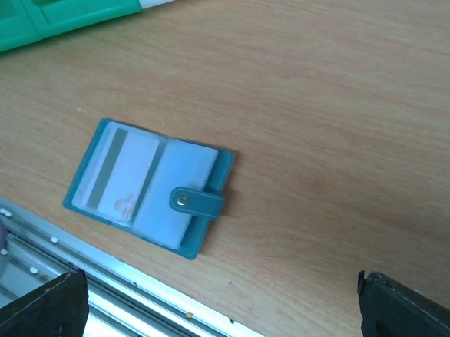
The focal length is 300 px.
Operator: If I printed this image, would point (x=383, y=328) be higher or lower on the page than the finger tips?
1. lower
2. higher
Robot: 1
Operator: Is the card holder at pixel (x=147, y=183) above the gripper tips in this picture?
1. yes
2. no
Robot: 1
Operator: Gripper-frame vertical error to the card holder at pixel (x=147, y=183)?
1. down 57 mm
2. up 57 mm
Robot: 1
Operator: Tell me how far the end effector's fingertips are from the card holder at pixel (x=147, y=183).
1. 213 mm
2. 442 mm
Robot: 1
